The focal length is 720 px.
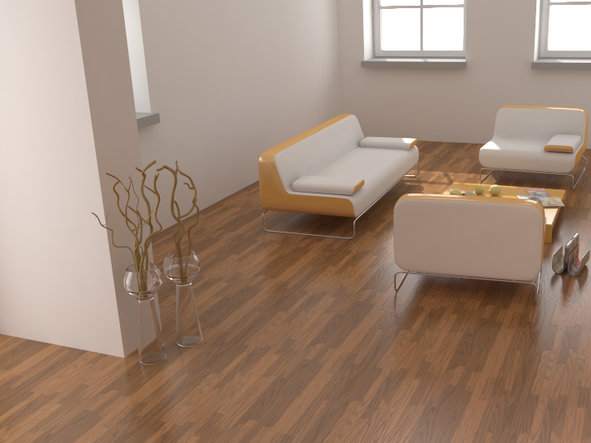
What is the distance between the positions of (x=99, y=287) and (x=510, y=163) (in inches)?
172

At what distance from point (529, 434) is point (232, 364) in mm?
1590

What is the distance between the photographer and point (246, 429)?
3.35 metres

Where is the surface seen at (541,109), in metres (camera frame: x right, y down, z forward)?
(2.51, -1.14, 7.25)

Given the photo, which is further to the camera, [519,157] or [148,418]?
[519,157]

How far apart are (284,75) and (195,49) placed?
175 cm

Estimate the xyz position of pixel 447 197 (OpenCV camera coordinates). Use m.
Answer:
(0.94, -0.15, 4.41)

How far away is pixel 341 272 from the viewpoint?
5098mm

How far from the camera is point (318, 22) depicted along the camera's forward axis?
8.66m

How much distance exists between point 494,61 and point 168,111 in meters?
4.26

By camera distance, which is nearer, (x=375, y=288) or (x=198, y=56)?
(x=375, y=288)

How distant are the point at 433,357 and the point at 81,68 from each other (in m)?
2.34

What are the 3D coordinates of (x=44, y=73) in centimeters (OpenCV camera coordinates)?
(-126, -75, 372)

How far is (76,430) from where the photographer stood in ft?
11.3

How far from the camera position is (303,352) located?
13.2ft

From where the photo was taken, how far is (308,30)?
27.6 ft

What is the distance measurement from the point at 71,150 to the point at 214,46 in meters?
3.15

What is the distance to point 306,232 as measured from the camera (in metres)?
5.95

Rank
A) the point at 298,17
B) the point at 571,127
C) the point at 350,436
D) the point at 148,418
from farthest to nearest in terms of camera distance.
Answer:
1. the point at 298,17
2. the point at 571,127
3. the point at 148,418
4. the point at 350,436

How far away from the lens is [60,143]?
12.5 feet

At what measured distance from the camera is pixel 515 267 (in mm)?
4336

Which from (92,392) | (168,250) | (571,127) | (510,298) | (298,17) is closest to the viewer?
(92,392)

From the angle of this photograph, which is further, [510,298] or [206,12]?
[206,12]
